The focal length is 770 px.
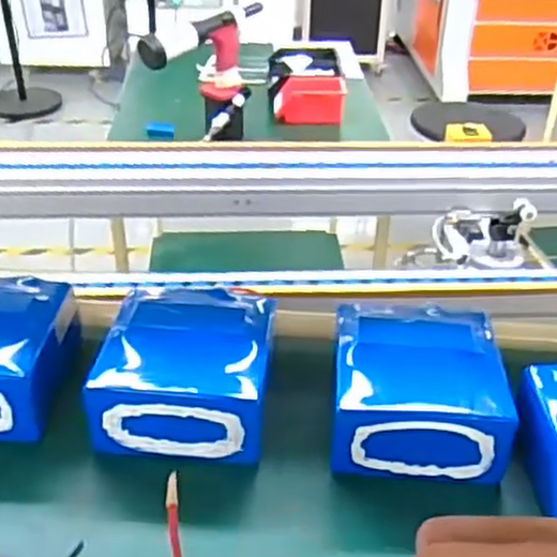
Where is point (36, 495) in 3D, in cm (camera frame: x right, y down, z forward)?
(-19.4, 17.4, 61.3)

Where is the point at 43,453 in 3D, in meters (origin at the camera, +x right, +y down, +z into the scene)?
(-0.199, 0.148, 0.647)

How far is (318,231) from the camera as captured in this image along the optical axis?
2314 mm

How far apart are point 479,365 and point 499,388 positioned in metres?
0.025

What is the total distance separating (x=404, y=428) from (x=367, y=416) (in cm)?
3.1

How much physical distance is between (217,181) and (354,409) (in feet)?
3.440

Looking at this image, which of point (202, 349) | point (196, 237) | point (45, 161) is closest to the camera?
point (202, 349)

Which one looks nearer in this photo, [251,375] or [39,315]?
[251,375]

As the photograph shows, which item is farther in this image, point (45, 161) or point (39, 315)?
point (45, 161)

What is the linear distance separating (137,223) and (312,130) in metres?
1.028

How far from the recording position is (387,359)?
0.625 metres

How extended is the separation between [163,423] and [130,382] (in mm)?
42

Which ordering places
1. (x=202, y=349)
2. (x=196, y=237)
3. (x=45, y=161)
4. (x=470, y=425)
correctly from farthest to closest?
(x=196, y=237) > (x=45, y=161) > (x=202, y=349) > (x=470, y=425)

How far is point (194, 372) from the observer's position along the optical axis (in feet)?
2.096

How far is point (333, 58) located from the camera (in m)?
1.689

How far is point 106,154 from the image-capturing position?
5.042ft

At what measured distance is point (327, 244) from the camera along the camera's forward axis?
2.307 metres

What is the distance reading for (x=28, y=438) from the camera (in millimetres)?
648

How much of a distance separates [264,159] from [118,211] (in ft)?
1.078

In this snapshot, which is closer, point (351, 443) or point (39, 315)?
point (351, 443)

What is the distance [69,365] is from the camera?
2.329 ft

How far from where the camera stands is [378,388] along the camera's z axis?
23.90 inches

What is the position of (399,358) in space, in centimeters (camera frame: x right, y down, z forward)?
(9.8, 6.5, 62.4)
